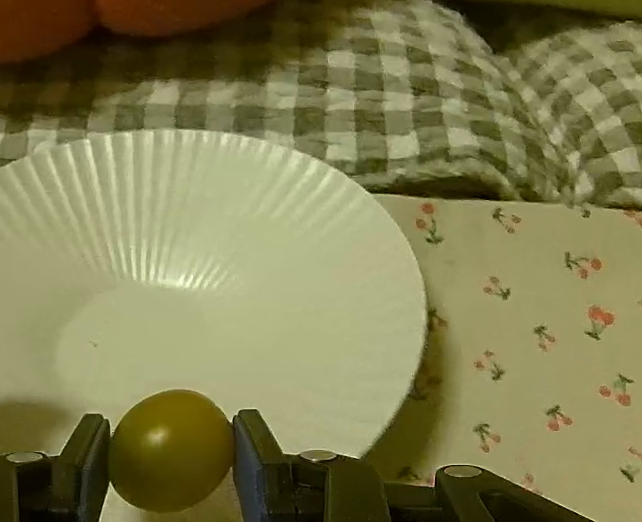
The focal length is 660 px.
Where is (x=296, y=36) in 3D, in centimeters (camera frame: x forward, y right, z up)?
(36.9, -1.1, 12.9)

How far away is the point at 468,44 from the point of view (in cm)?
40.9

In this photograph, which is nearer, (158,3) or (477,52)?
(158,3)

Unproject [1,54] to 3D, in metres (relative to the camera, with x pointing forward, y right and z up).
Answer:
(0.304, -0.162, 0.110)

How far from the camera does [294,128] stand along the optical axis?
1.071 ft

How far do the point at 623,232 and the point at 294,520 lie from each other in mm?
262

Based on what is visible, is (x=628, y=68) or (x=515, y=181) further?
(x=628, y=68)

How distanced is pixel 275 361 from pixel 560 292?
134 millimetres

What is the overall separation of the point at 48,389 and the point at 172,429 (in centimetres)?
13.0

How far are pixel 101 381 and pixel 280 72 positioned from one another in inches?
7.49

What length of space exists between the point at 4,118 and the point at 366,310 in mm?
223

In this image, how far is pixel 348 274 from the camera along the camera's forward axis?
257mm

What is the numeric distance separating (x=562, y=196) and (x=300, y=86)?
5.92 inches

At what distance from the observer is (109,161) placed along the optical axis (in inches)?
11.89

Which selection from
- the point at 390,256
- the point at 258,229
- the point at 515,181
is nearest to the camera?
the point at 390,256

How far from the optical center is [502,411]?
24.5cm

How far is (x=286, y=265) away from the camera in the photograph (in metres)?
0.273

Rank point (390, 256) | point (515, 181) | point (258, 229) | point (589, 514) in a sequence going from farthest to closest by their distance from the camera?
point (515, 181) > point (258, 229) > point (390, 256) > point (589, 514)

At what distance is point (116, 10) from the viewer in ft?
1.007

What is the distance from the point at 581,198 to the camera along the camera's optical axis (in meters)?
0.325

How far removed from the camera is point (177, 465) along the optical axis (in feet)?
0.408

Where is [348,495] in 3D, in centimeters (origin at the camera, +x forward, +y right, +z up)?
(8.8, 0.5, -3.2)
